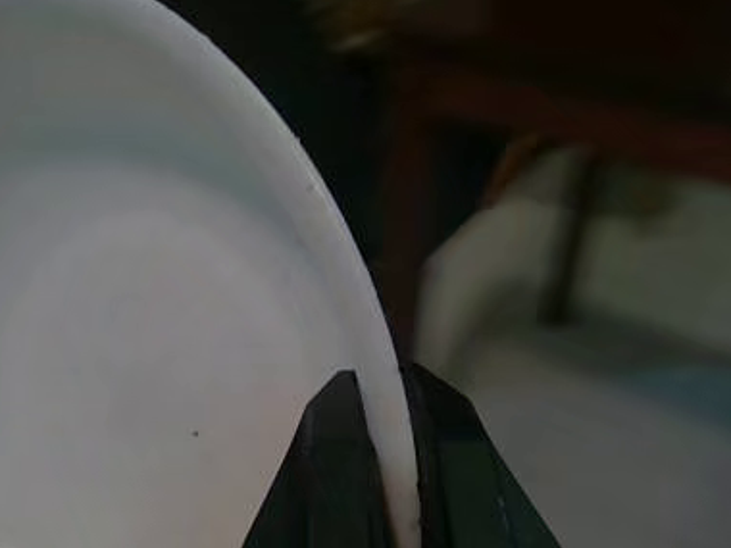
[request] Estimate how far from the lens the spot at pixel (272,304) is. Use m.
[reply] approx. 0.12 metres
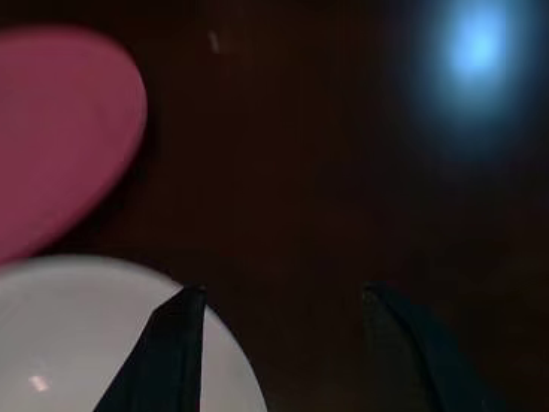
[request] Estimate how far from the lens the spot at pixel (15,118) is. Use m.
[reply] approx. 0.34 metres
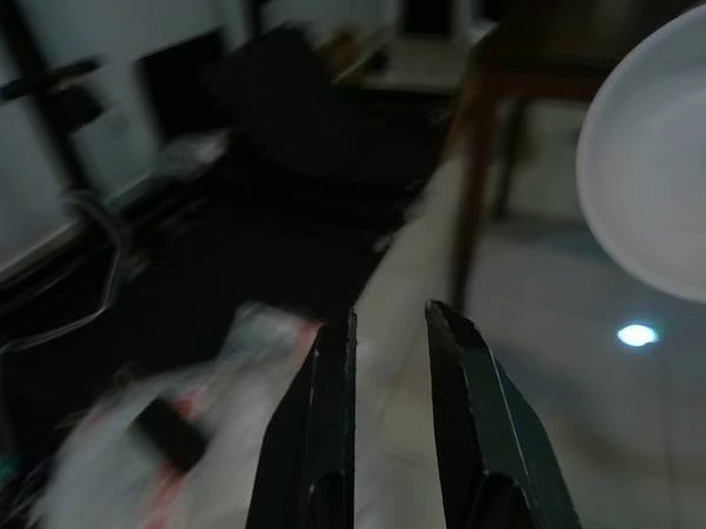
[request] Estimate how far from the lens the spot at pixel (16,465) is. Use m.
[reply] approx. 0.89 metres
